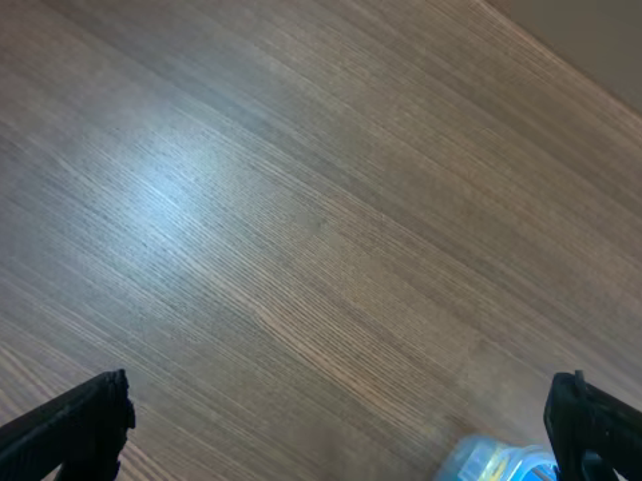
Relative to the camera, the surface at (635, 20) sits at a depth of 449 mm.
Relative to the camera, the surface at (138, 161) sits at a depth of 369 mm.
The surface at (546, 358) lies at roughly 363 mm from the camera.
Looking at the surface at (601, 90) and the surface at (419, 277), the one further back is the surface at (601, 90).
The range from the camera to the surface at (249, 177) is 375 mm.
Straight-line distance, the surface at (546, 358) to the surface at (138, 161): 385 mm.
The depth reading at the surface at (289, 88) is 397 mm.
